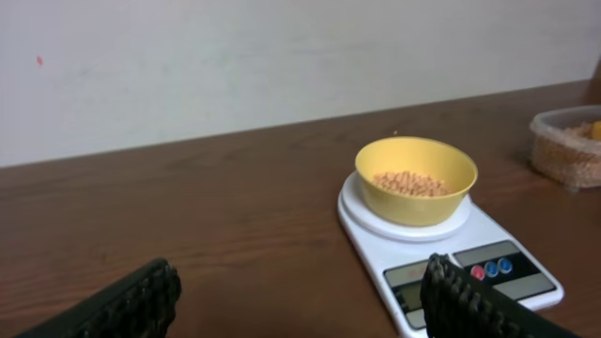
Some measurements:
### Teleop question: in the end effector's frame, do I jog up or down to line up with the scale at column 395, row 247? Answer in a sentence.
It's down in the gripper's frame.

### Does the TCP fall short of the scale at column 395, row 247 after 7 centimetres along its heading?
yes

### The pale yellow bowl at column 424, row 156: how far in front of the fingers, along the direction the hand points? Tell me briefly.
26 centimetres.

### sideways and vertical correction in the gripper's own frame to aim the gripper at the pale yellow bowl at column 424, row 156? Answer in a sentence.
It's 14 centimetres right and 7 centimetres down.

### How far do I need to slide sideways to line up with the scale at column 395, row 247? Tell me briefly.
Estimate: 9 centimetres right.

